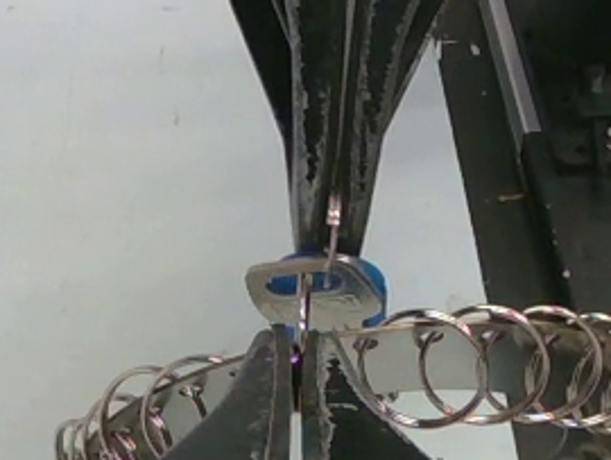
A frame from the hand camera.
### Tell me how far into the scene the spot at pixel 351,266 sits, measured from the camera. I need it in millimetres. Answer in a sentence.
In camera coordinates, the spot at pixel 351,266 has a depth of 166 millimetres.

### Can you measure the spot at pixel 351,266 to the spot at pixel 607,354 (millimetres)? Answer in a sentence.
Measured in 3D, the distance from the spot at pixel 351,266 to the spot at pixel 607,354 is 57 millimetres.

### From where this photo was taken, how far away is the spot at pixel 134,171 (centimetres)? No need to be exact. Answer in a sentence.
Measured from the camera, the spot at pixel 134,171 is 51 centimetres away.

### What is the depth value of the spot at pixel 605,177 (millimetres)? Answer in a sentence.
Looking through the camera, the spot at pixel 605,177 is about 487 millimetres away.

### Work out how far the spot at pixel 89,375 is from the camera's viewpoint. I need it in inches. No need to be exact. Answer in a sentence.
From the lens, the spot at pixel 89,375 is about 17 inches away.

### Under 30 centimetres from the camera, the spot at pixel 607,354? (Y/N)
Y

